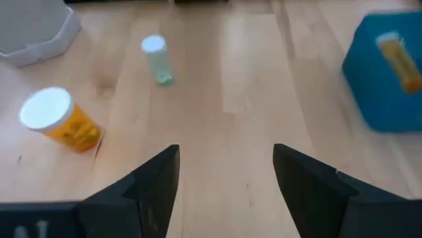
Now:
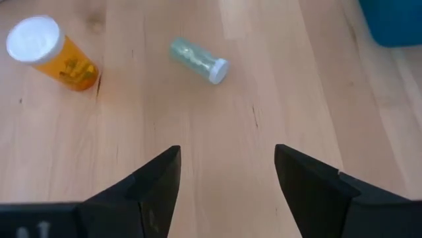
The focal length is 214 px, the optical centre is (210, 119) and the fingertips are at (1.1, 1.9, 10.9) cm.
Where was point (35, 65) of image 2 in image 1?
[44, 131]
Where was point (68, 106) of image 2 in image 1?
[65, 166]
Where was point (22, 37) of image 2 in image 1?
[34, 106]
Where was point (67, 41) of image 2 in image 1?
[76, 107]
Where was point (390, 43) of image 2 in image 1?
[381, 127]
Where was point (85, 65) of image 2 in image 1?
[89, 128]
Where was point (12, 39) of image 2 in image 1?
[25, 109]
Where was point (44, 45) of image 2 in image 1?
[54, 113]
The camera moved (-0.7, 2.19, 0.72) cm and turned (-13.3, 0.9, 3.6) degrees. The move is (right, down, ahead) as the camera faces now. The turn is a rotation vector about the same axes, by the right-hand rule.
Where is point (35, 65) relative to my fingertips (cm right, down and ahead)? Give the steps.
Match in image 1: (44, 131)
Lens distortion: small
Without the rotation = (44, 131) rotated by (13.3, -0.9, -3.6) degrees = (37, 92)
Parallax in y = 92 - 65 = 27 px
Pixels from centre = 92 - 119 = -27 px
Depth = (focal length × move down - pixels from centre × move ahead) / parallax = (214 × 2.19 - (-27) × 0.72) / 27 = (468.66 - (-19.44)) / 27 = 488.1 / 27 = 18.1 cm
Right of the camera ≈ -15.0 cm
Down from the camera ≈ -4.6 cm
From the fingertips = (right, down, depth) - fingertips = (-15.0, -4.6, 18.1) - (1.1, 1.9, 10.9) = (-16.1, -6.5, 7.2) cm
If I closed now, would that point be between the fingertips? no
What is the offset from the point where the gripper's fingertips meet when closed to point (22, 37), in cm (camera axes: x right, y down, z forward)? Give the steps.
Match in image 1: (34, 106)
Lens distortion: small
Without the rotation = (34, 106) rotated by (13.3, -0.9, -3.6) degrees = (20, 66)
Parallax in y = 66 - 37 = 29 px
Pixels from centre = 66 - 119 = -53 px
Depth = (focal length × move down - pixels from centre × move ahead) / parallax = (214 × 2.19 - (-53) × 0.72) / 29 = (468.66 - (-38.16)) / 29 = 506.82 / 29 = 17.5 cm
Right of the camera ≈ -15.6 cm
Down from the camera ≈ -6.7 cm
From the fingertips = (right, down, depth) - fingertips = (-15.6, -6.7, 17.5) - (1.1, 1.9, 10.9) = (-16.7, -8.6, 6.6) cm
If I closed now, would that point be between the fingertips? no
